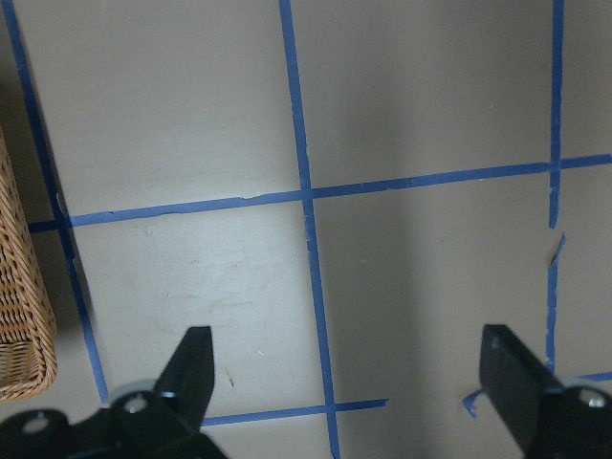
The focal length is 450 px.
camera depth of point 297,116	40.8 centimeters
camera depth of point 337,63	39.8 centimeters
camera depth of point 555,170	42.5 centimeters
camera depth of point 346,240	43.8 centimeters
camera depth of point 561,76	40.5 centimeters
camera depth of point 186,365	11.8 centimeters
